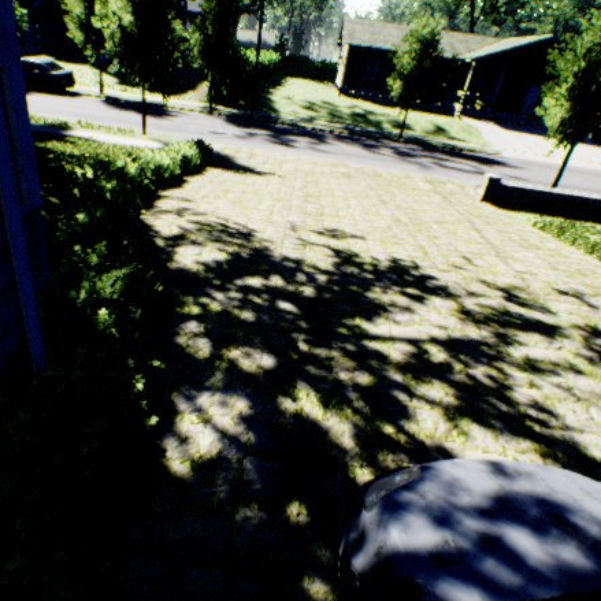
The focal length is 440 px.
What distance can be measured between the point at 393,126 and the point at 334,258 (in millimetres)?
28772

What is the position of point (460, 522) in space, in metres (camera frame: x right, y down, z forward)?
(0.77, 1.08, 2.15)

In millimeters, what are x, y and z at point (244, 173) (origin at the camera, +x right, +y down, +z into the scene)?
(-1927, -4224, 14707)

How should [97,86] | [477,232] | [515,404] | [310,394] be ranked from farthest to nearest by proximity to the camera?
[97,86] > [477,232] > [515,404] > [310,394]

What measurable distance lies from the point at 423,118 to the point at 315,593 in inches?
1473

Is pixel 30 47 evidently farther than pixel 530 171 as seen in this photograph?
Yes

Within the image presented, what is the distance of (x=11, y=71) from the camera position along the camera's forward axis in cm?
301

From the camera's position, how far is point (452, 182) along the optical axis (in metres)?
19.2

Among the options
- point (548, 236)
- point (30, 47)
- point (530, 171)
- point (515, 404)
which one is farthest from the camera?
point (30, 47)

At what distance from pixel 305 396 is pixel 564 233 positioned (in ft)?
41.4

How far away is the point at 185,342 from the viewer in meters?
4.70

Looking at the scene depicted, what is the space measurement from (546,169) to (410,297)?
2415 centimetres

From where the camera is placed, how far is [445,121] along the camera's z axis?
117 ft

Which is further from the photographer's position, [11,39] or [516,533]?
[11,39]

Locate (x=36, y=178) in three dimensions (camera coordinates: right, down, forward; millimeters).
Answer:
(-2181, -1001, 3469)

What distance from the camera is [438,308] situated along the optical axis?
21.2 ft

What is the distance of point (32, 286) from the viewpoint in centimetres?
268

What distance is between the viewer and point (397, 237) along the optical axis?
372 inches

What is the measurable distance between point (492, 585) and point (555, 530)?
0.56m

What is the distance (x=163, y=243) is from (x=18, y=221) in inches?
178

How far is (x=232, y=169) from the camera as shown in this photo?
49.8 ft

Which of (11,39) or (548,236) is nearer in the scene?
(11,39)

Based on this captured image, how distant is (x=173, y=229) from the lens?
24.5ft
